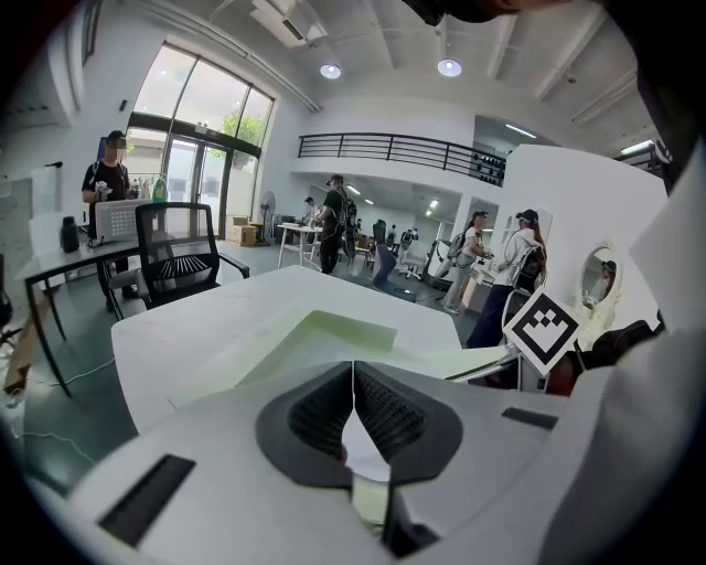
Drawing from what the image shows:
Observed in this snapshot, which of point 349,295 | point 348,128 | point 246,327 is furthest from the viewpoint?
point 348,128

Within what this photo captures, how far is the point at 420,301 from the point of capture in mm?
2917

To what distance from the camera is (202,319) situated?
1.007 feet

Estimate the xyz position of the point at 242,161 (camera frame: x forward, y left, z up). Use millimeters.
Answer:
(3866, 3297, 3531)

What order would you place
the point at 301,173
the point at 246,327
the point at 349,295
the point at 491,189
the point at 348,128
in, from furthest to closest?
1. the point at 301,173
2. the point at 348,128
3. the point at 491,189
4. the point at 349,295
5. the point at 246,327

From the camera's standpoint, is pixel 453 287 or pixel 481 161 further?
pixel 481 161

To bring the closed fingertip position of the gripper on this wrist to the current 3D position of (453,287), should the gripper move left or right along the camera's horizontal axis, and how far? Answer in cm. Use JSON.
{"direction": "right", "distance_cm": 185.9}

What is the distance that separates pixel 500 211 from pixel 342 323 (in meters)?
5.32

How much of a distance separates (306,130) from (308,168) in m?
1.71

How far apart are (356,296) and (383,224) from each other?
370.6 cm

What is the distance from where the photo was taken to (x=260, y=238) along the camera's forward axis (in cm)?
479.3

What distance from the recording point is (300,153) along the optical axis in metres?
5.35

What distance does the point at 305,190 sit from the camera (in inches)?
253.40

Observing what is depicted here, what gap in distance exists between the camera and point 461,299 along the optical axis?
11.498ft

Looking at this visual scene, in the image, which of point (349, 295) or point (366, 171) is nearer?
point (349, 295)

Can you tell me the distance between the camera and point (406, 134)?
4.02 m

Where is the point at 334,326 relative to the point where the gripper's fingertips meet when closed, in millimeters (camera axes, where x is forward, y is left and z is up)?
(271, 49, -56)

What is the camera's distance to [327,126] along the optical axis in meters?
4.76

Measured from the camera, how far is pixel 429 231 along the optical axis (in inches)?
284.12

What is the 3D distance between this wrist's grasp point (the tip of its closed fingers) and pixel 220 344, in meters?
0.32

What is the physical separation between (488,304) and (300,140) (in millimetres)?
7497

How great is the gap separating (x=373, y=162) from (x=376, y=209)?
332.5 centimetres

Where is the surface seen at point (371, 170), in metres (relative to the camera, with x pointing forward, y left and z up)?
(4.627, -0.584, 3.367)

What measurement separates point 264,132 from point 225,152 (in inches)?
61.25

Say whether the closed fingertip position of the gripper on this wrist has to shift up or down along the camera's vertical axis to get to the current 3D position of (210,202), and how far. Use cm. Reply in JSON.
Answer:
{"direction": "up", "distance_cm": 215.1}

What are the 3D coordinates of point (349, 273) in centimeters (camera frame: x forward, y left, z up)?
(375.0, 7.1, 14.0)
